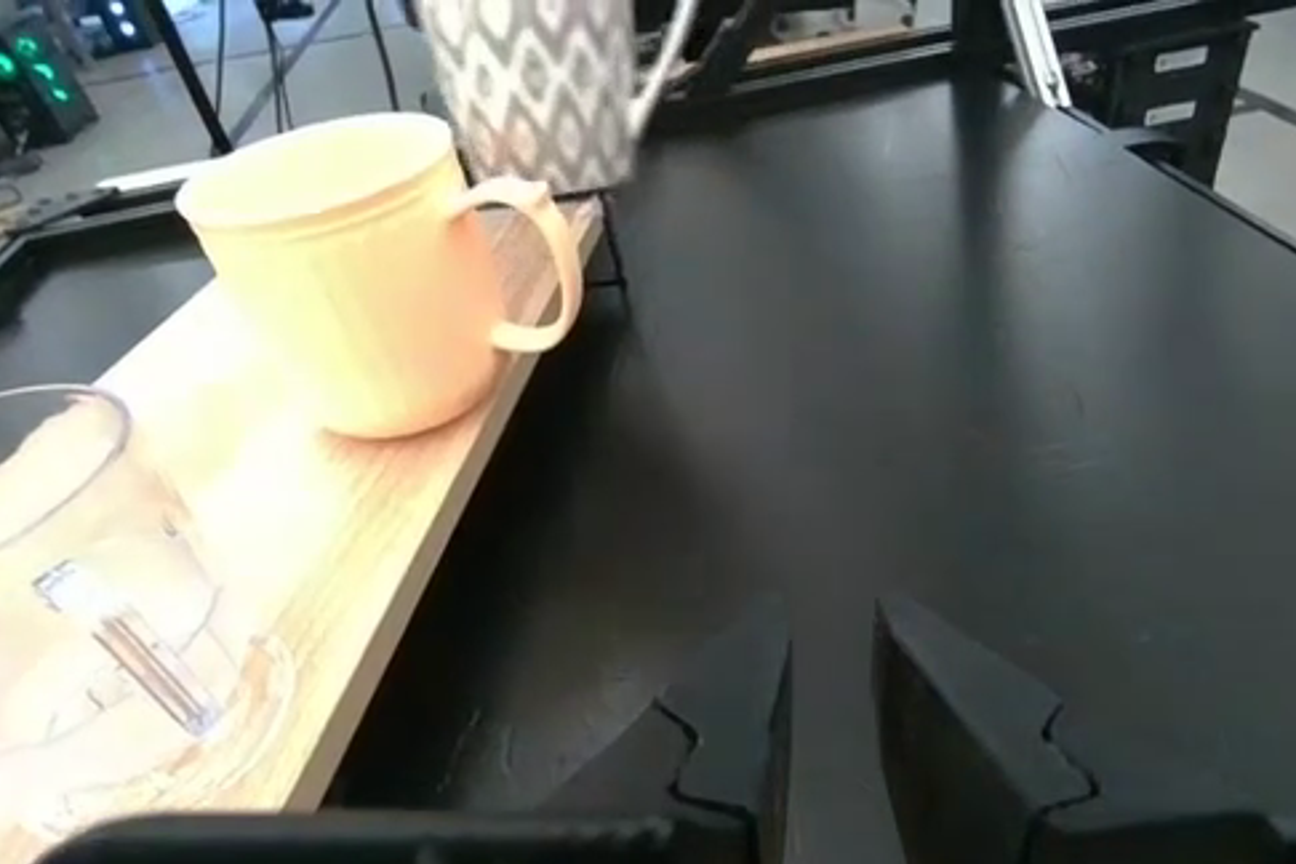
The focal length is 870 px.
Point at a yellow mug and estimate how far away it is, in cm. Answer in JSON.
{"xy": [329, 214], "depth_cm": 24.6}
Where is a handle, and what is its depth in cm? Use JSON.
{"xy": [500, 190], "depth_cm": 26.7}
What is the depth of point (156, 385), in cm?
36.3
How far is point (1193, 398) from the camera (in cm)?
34.2
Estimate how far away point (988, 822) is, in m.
0.07
